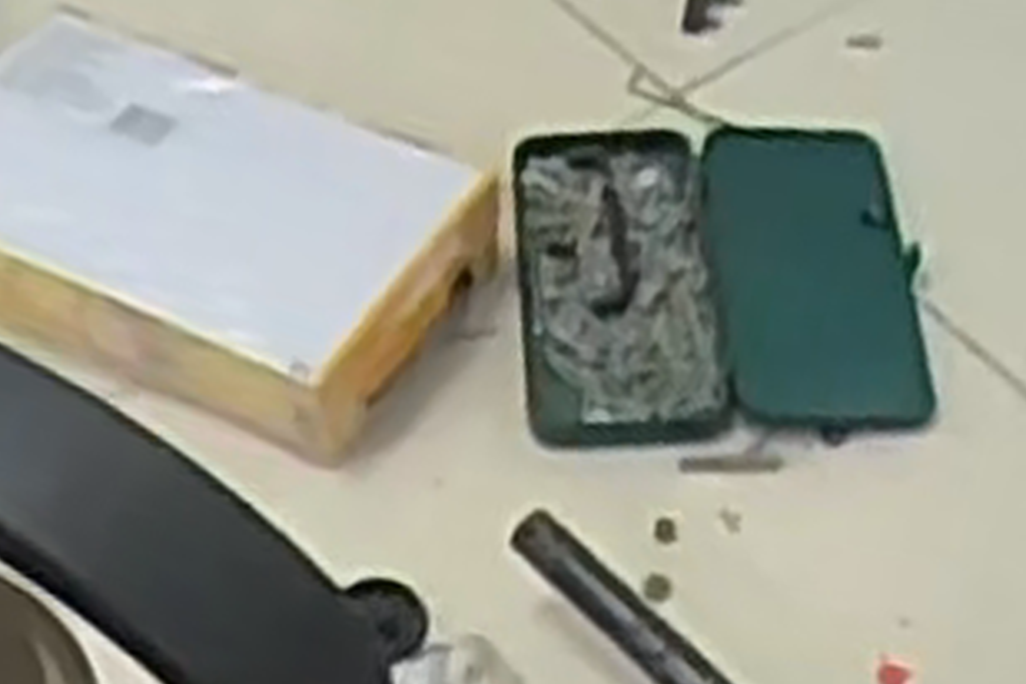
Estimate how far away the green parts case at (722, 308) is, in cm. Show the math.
Edge pixels: (516, 286), (915, 286)
Physical span ≈ 24.9 cm
Apparent span = 915 − 516 = 399 px
Focal length ≈ 2260 px
Distance from the camera = focal length × physical span ÷ apparent span = 2260 × 24.9 ÷ 399 = 141.0 cm
